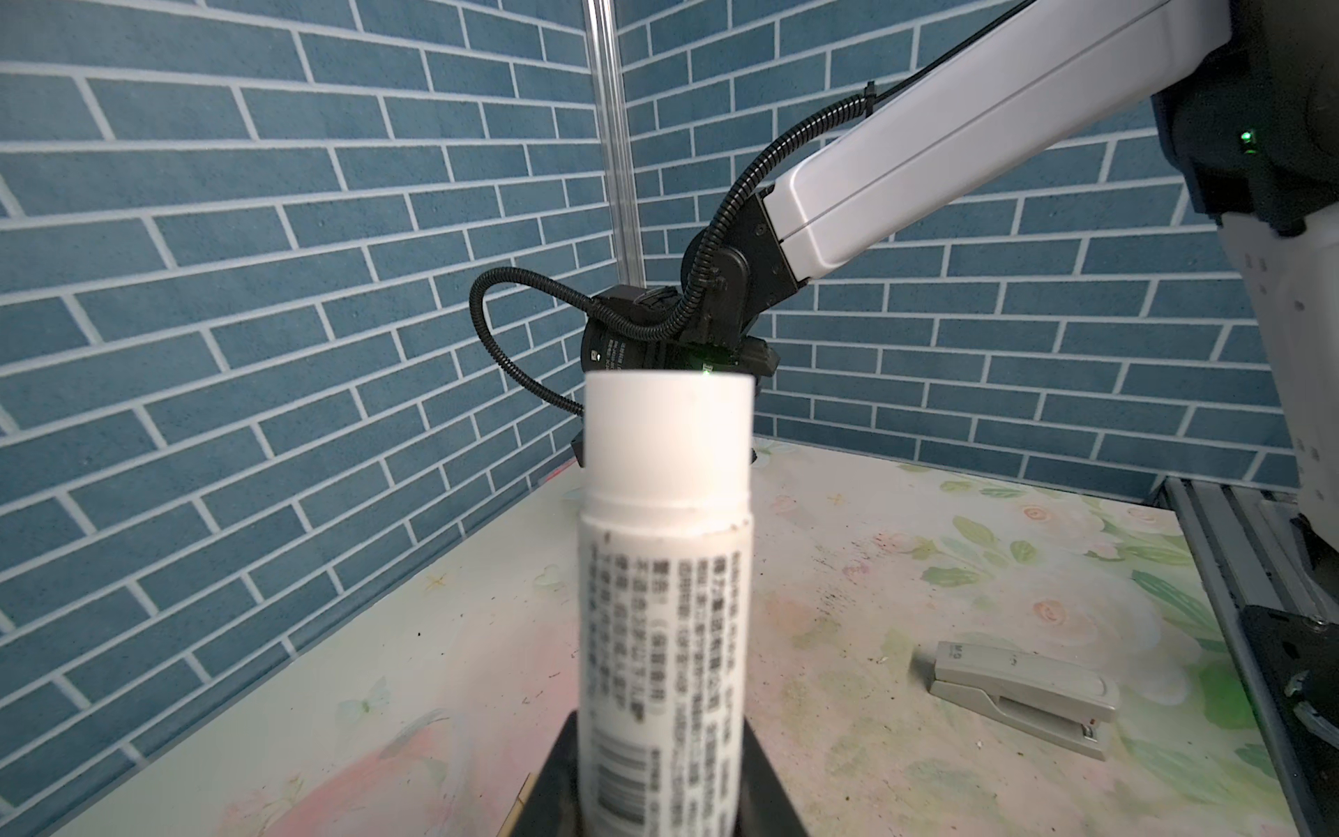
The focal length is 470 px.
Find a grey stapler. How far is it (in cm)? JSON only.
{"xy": [1053, 699], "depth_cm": 31.2}
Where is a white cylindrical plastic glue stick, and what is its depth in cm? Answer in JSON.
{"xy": [667, 518], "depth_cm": 5.6}
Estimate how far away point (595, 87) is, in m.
0.697
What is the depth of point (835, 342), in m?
0.685
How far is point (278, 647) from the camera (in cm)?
49.2
